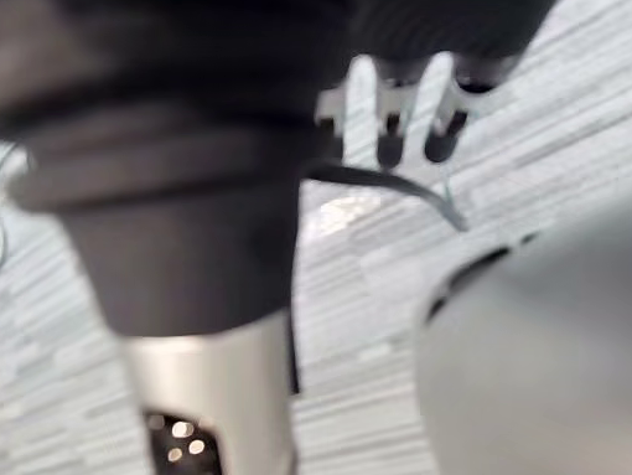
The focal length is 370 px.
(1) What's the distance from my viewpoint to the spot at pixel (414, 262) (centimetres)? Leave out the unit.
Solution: 51.6
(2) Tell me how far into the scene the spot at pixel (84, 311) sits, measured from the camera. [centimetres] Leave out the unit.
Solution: 87.5
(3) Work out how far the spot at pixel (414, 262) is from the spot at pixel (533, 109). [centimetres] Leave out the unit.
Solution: 24.5
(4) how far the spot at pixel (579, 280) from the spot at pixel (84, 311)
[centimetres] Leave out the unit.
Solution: 100.9
